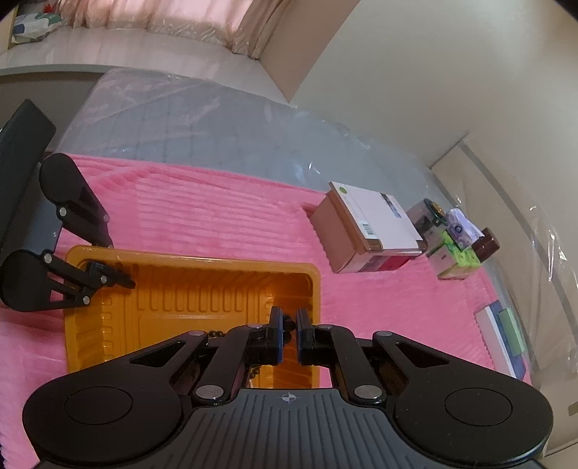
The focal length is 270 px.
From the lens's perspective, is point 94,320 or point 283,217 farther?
point 283,217

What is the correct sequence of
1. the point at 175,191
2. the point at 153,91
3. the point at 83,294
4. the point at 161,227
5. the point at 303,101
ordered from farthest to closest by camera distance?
1. the point at 303,101
2. the point at 153,91
3. the point at 175,191
4. the point at 161,227
5. the point at 83,294

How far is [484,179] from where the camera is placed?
137.1 cm

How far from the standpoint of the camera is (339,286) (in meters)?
0.50

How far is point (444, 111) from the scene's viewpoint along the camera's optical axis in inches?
48.93

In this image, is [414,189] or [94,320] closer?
[94,320]

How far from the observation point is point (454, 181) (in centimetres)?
152.9

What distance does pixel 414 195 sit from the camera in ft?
3.44

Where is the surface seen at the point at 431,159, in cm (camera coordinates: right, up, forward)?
(99.7, 62.4, 159.8)

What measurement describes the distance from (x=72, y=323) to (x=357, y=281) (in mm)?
488

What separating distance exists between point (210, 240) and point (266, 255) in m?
0.10

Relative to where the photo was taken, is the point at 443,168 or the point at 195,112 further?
the point at 443,168

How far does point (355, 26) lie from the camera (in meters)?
0.76

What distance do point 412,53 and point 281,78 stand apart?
0.64 metres

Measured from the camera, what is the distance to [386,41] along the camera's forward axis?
2.735ft

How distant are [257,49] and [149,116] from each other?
1.20m

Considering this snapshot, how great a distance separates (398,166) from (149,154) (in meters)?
1.09

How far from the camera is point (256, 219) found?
1.629 feet

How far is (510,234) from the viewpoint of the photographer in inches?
47.79

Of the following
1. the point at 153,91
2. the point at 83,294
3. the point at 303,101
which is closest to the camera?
the point at 83,294

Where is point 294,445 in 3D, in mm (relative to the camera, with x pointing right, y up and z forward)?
(1, -37, 41)

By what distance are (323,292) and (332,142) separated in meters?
0.67

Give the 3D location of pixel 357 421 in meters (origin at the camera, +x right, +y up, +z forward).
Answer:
(0.015, -0.036, 0.047)
